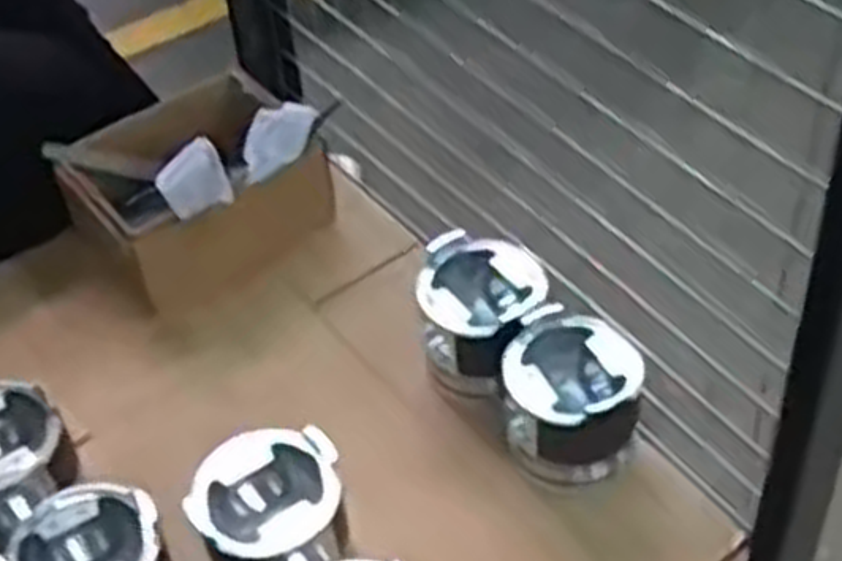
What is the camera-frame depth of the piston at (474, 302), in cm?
98.0
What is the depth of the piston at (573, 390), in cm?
92.5
